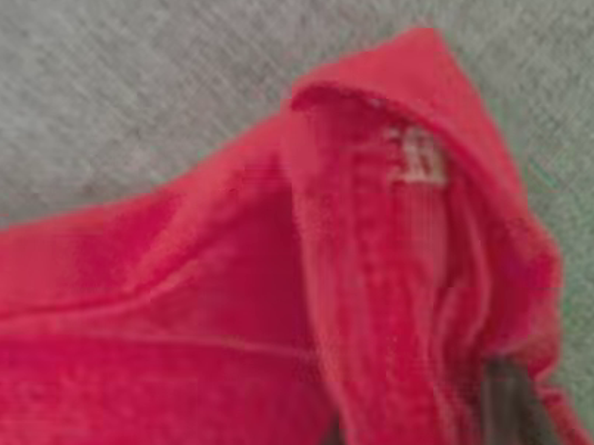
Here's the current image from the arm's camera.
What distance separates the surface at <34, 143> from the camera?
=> As far as I can tell, the surface at <34, 143> is 4.0 inches from the camera.
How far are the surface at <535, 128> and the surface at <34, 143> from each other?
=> Measured in 3D, the distance from the surface at <535, 128> to the surface at <34, 143> is 2.6 inches.
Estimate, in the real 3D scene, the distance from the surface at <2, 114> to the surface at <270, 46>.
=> The vector from the surface at <2, 114> to the surface at <270, 46> has a length of 1.4 inches.
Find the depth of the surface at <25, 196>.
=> The distance between the camera and the surface at <25, 196> comes out to 4.0 inches.
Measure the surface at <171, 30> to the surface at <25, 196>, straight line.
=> The estimated distance from the surface at <25, 196> to the surface at <171, 30> is 1.1 inches.
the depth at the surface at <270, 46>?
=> As far as I can tell, the surface at <270, 46> is 3.9 inches from the camera.
